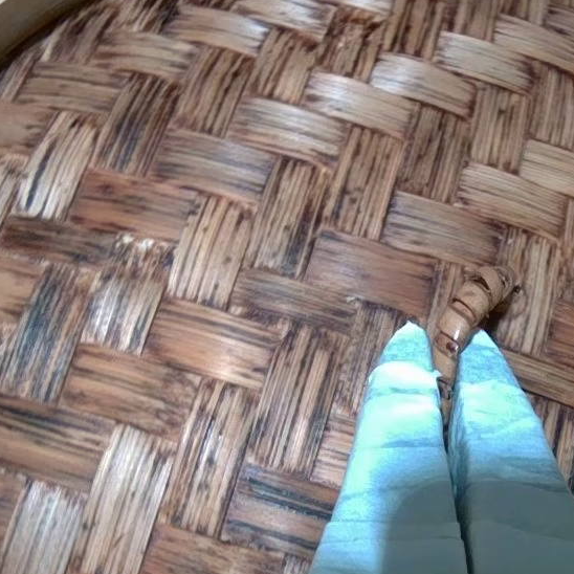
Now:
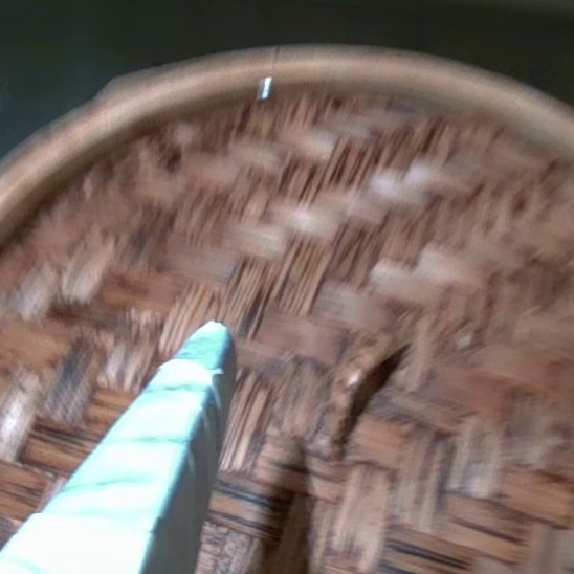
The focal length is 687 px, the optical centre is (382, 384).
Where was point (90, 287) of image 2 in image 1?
[61, 200]
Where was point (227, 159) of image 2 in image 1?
[244, 19]
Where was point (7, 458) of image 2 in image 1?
out of view
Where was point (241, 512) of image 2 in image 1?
[300, 530]
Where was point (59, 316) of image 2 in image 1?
[18, 244]
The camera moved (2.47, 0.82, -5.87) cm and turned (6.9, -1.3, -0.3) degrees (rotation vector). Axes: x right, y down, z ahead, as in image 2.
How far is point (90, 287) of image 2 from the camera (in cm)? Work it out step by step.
Same point in image 1: (61, 200)
Lens distortion: small
Without the rotation = (61, 200) rotated by (-6.9, 1.3, 0.3) degrees = (88, 286)
Disparity in x = 88 - 90 = -2 px, too small to triangulate
Depth by eye ≈ 21.1 cm
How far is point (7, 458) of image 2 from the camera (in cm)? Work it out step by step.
Same point in image 1: out of view, so can't triangulate
Depth by eye ≈ 18.9 cm
